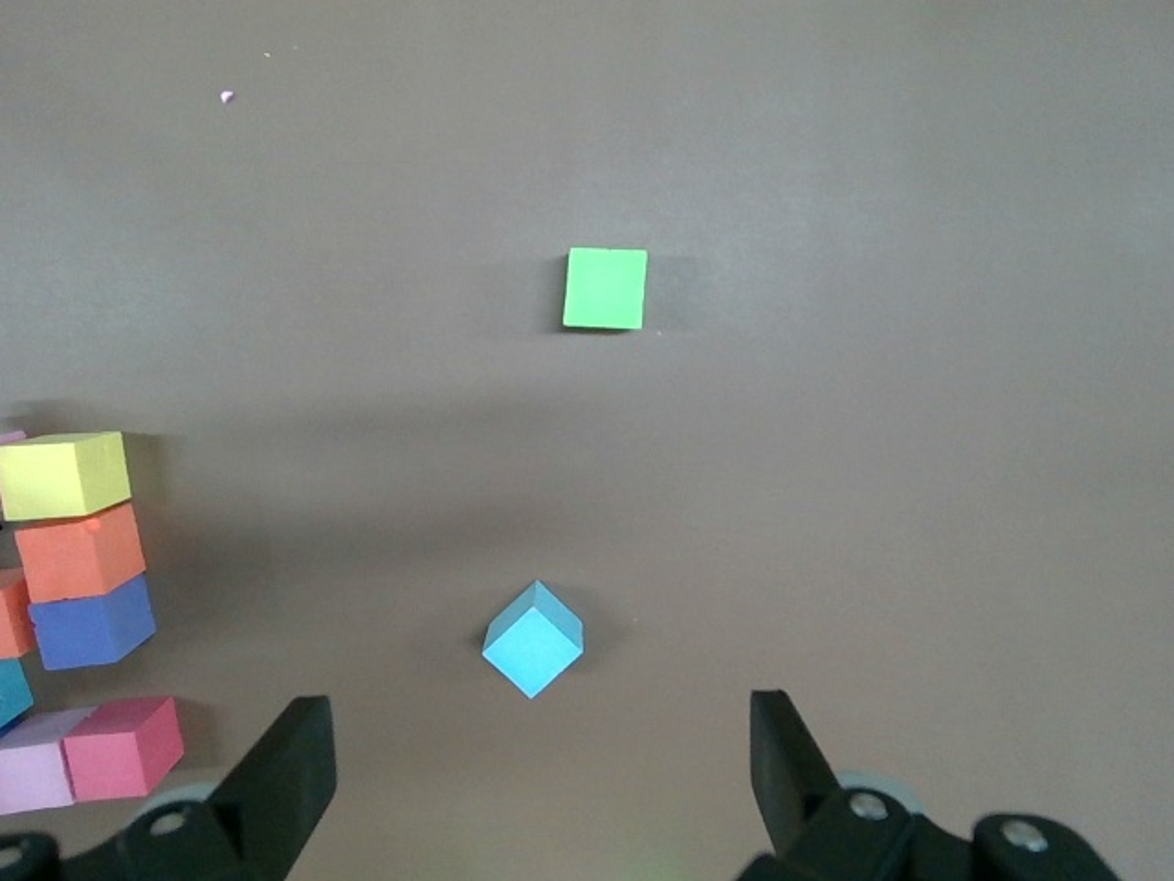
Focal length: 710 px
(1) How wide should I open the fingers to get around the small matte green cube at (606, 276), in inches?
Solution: 2.2 inches.
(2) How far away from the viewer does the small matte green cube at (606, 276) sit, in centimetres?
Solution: 53.3 centimetres.
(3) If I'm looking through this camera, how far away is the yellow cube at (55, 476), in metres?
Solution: 0.543 metres.
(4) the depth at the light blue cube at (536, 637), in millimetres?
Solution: 586 millimetres.
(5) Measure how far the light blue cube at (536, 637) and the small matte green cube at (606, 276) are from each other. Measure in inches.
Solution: 11.7 inches.
